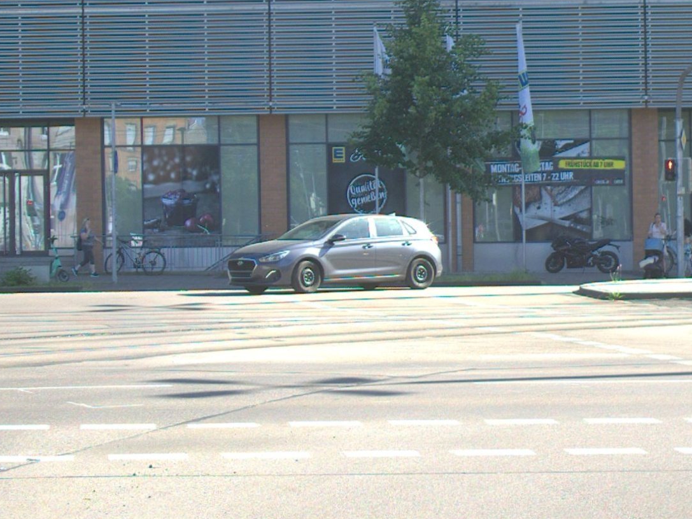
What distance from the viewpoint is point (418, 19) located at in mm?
62230

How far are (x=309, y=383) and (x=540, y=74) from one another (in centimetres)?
4285

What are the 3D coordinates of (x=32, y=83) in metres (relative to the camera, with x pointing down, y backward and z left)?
(-5.04, -62.87, 9.03)

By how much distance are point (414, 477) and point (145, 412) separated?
3.85 m

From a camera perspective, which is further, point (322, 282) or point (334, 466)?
point (322, 282)

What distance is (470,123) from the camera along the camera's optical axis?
175 ft

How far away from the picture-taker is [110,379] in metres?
18.9

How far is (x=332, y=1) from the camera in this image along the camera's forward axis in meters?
62.3

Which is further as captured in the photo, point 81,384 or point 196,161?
point 196,161

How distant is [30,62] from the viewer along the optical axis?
206 ft

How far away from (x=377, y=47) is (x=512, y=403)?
152 ft

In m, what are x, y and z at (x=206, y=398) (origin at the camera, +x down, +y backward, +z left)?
(1.07, -16.83, 1.07)

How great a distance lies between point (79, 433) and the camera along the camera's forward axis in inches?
574

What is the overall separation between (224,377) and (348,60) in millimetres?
43852

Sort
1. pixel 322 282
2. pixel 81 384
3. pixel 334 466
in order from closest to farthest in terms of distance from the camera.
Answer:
pixel 334 466, pixel 81 384, pixel 322 282

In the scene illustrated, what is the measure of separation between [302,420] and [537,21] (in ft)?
157

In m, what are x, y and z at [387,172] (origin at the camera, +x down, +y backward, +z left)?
(-2.50, -62.99, -1.20)

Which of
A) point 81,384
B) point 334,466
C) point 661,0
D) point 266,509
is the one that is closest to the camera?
point 266,509

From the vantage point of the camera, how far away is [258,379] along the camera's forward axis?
62.0 ft

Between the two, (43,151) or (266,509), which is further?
(43,151)

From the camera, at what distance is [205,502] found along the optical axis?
11.4 metres

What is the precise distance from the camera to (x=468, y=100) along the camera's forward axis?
177 feet

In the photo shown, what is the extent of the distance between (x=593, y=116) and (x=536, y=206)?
306 centimetres
